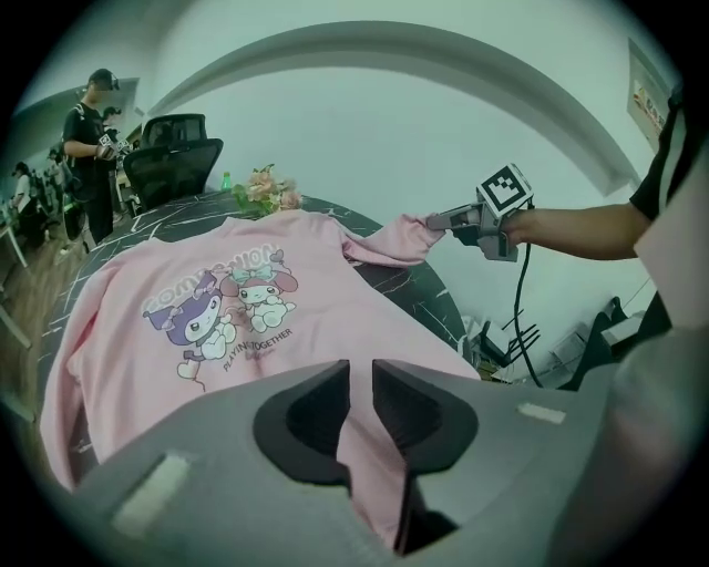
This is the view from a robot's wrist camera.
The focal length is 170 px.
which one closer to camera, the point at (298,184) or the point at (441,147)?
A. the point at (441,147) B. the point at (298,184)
A. the point at (441,147)
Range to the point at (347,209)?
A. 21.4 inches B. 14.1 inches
A. 21.4 inches
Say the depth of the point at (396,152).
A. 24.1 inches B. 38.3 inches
A. 24.1 inches
